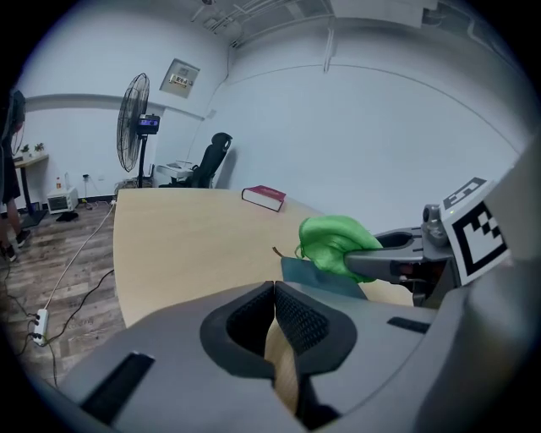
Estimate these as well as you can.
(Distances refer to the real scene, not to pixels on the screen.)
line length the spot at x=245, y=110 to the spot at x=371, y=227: 180.0 cm.
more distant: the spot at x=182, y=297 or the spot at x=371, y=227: The spot at x=371, y=227.
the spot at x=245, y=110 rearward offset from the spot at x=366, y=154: 52.4 cm.
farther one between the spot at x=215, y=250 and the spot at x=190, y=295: The spot at x=215, y=250.
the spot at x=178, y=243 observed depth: 19.2 cm.
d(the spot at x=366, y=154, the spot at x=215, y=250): 107.1 cm.
